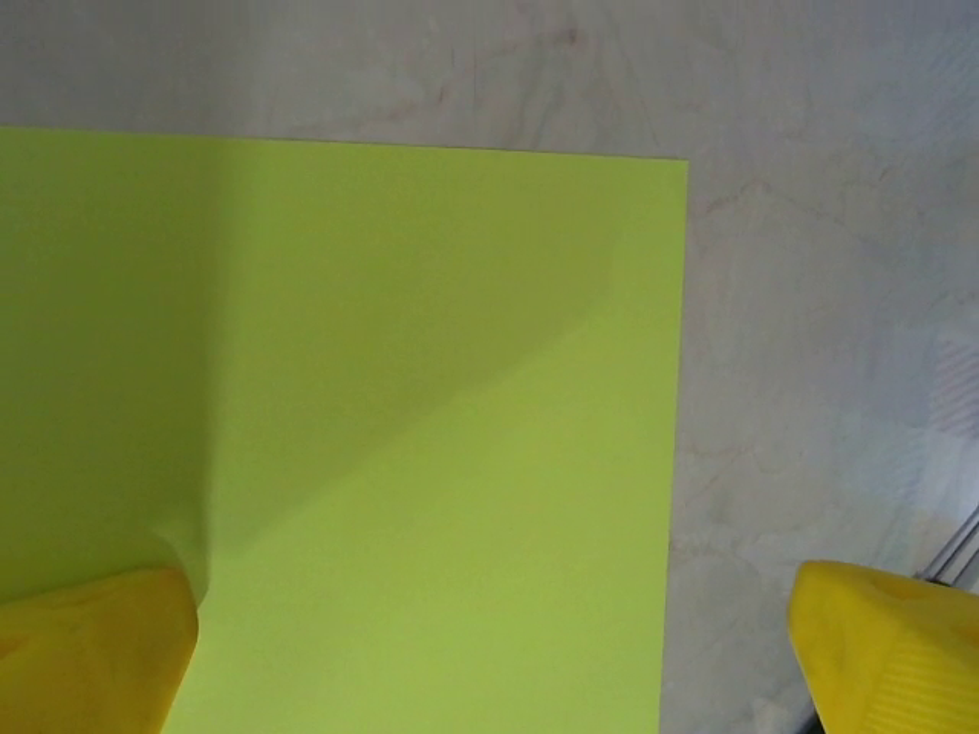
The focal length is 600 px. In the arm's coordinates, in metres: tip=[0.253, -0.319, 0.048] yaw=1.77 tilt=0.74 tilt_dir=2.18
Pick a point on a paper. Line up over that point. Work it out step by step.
Paper: pixel (361, 381)
Where the gripper would land: (385, 531)
Error right in the image ≈ -0.003 m
Error up in the image ≈ 0.030 m
Image right, in the arm's axes = (cos(yaw), sin(yaw)) = (cos(1.77), sin(1.77)) = (-0.198, 0.980)
Image up, in the arm's axes = (-sin(yaw), cos(yaw)) = (-0.980, -0.198)
Move = error right × image right + error up × image up = -0.003 × (-0.198, 0.980) + 0.030 × (-0.980, -0.198) = (-0.029, -0.009) m
Target = tip + move = (0.253, -0.319) + (-0.029, -0.009) = (0.224, -0.328) m
Length of the move = √((-0.029)² + (-0.009)²) = 0.030 m
Lined up to begin with (within 0.02 m)? 0.030 ≥ 0.02, so no
